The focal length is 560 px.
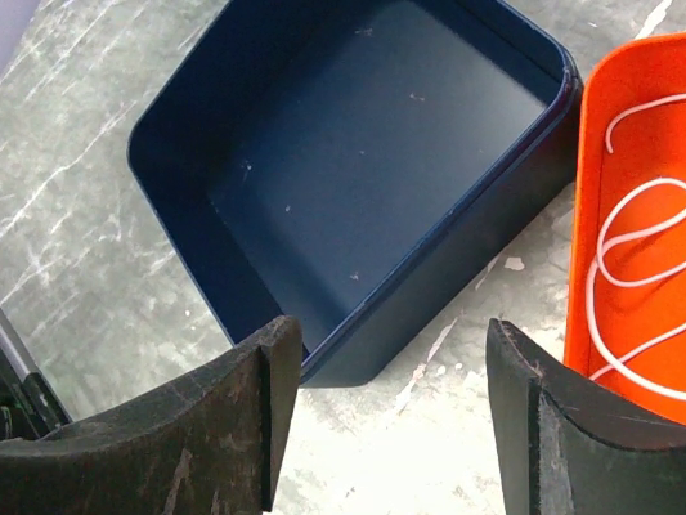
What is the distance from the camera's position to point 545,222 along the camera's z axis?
0.800 ft

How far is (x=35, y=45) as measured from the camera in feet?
1.739

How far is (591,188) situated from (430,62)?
0.421ft

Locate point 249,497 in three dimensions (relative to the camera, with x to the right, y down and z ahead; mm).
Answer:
(-17, 45, 106)

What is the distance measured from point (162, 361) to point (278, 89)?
18.3cm

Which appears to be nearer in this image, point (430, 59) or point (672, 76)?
point (672, 76)

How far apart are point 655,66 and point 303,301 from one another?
203 millimetres

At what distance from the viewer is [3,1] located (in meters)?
0.540

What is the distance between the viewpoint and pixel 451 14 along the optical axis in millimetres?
292

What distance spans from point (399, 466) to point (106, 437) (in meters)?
0.210

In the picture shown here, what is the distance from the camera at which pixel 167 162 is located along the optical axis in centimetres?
33.8

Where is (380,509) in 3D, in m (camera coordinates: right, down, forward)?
(0.018, 0.119, 0.263)

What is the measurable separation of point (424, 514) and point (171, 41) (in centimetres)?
35.9

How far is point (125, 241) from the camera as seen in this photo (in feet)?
1.334

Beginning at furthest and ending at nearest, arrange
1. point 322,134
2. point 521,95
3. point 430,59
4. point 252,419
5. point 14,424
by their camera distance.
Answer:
point 14,424 > point 322,134 > point 430,59 > point 521,95 > point 252,419

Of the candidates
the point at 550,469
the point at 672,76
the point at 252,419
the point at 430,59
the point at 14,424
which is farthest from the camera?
the point at 14,424

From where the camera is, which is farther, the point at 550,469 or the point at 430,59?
the point at 430,59

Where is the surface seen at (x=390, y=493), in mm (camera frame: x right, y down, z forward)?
(23, 112, 262)

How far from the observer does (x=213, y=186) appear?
0.364m

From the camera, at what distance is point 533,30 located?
204 mm

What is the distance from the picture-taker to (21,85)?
1.738 feet

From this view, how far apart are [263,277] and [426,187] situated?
0.111 meters

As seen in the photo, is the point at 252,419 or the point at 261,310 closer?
the point at 252,419
